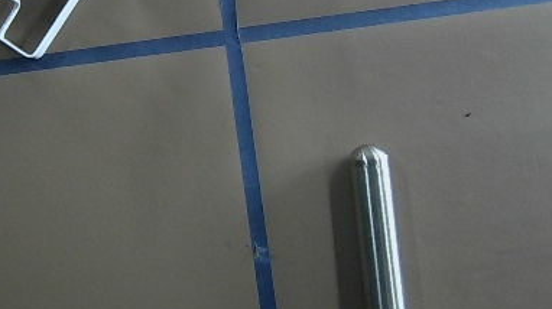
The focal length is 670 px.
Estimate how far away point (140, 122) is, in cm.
41.7
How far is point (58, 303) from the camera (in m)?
0.41
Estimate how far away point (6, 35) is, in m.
0.42
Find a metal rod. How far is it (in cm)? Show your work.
Pixel: (370, 163)
Endpoints: (368, 285), (402, 281)
Apparent size = √((402 − 368)² + (285 − 281)²) = 34 px
Actual size ≈ 2.0 cm
Depth = focal length × actual size / apparent size = 670 × 2.0 / 34 = 39.4 cm
